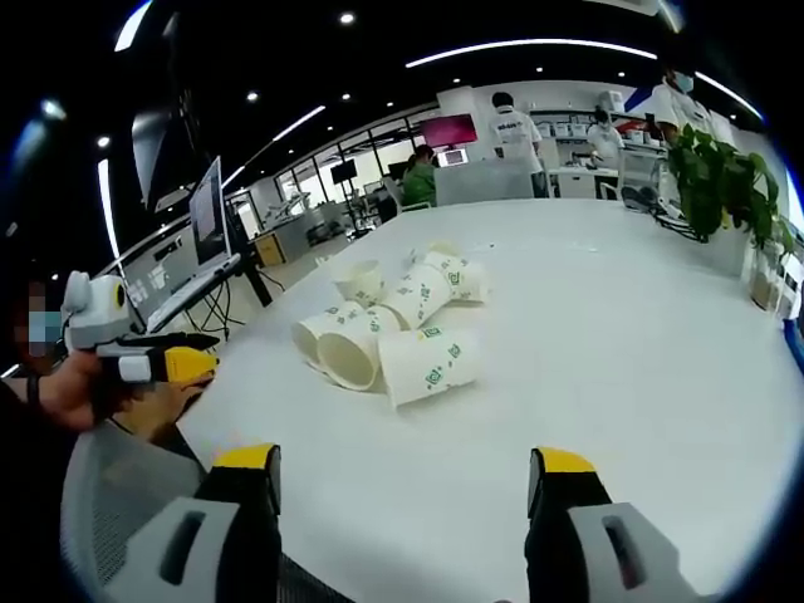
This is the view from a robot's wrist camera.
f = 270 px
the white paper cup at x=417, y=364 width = 2.2 inches
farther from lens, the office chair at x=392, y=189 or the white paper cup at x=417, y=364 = the office chair
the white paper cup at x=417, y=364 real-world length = 3.3 inches
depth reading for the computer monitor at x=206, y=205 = 18.7 inches
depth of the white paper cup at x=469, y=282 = 13.5 inches
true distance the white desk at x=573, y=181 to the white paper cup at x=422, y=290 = 106.8 inches
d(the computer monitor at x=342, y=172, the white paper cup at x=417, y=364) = 171.3 inches
